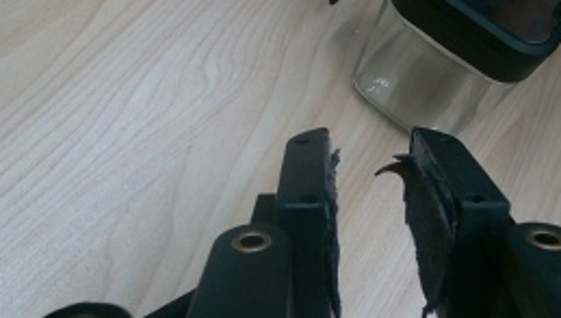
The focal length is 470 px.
**Camera-to-jar seen at (434, 83) range? I need it in metres.**
0.214 metres

**is the camera less than 0.12 metres away from the spot at (536, 74)**
No

**From the camera, how far is the spot at (453, 46)? I need it in metres.**
0.189 metres

**Quick one: depth of the spot at (479, 22)? I need it in metres.**
0.178 metres

**Work out how far the spot at (557, 163) is from the camera's viewpoint. I need it in metres.**
0.260 metres

**Which sits further from the lens, the spot at (546, 91) or the spot at (243, 221)?**
The spot at (546, 91)

